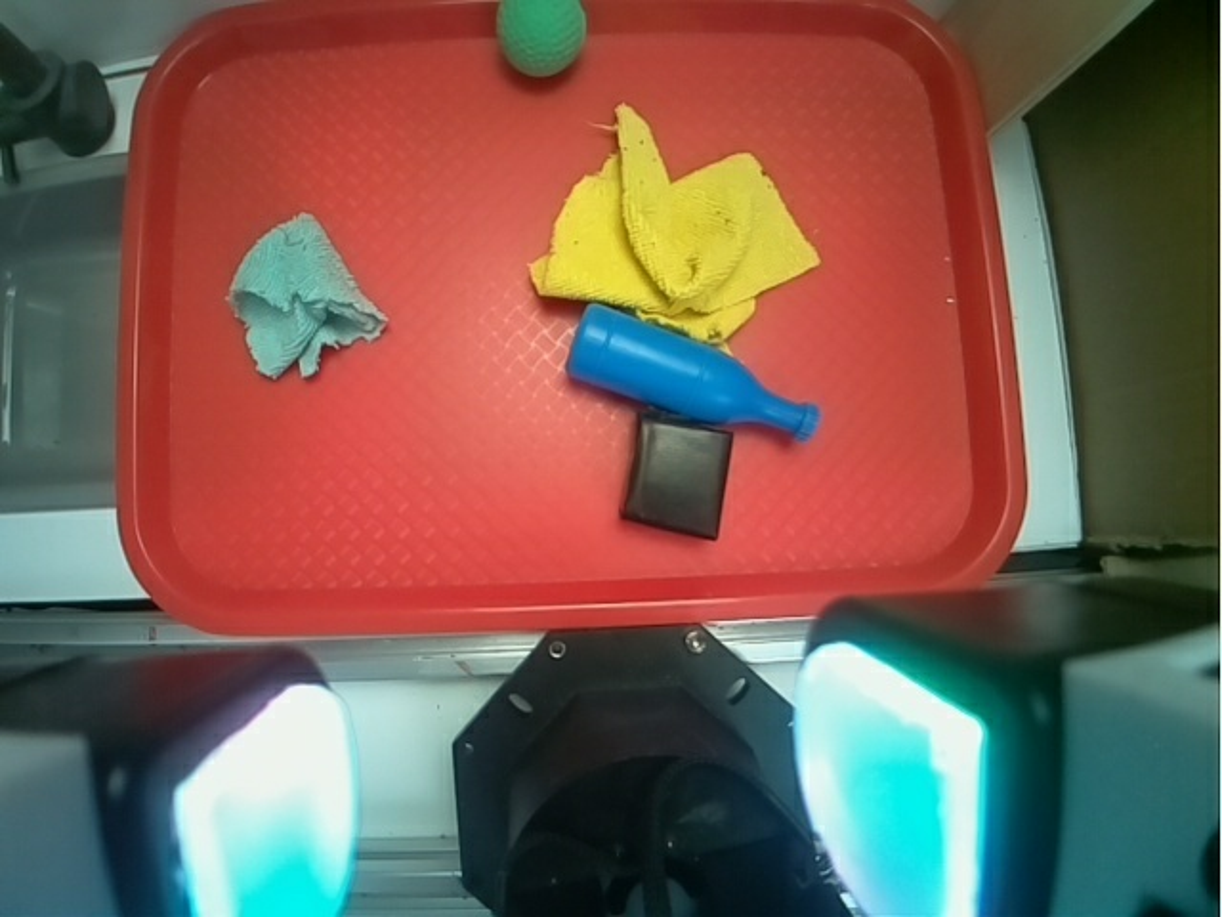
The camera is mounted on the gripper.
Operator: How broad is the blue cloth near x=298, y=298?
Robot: 5.6 centimeters
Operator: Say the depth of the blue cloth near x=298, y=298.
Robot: Somewhere near 26.1 centimeters.
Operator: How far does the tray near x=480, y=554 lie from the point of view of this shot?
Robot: Approximately 27.8 centimeters.
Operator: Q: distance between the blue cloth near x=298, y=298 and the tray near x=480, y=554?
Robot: Close to 13.3 centimeters.
